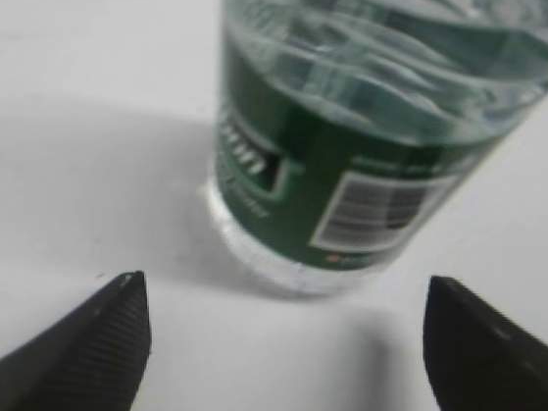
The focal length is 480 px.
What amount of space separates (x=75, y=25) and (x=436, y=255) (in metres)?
0.167

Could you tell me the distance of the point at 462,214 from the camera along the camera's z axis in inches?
6.88

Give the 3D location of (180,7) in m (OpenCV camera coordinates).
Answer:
(-0.041, -0.088, 0.210)

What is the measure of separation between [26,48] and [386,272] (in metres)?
0.159

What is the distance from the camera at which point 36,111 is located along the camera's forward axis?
0.171 m

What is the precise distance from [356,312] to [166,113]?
0.321ft

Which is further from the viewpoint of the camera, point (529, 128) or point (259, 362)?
point (529, 128)

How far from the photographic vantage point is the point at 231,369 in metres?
0.135

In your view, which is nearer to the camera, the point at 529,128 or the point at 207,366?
the point at 207,366

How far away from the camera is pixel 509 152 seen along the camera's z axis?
195 mm

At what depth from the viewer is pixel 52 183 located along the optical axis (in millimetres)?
156

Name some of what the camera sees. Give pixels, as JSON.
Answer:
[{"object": "bottle", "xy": [353, 160]}]

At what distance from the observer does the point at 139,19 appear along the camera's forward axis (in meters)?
0.203

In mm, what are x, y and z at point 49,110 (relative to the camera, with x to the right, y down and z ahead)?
(-80, -34, 173)

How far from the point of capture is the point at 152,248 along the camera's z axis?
15.0 cm

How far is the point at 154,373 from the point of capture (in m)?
0.131

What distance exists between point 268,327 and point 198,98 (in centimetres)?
9.2
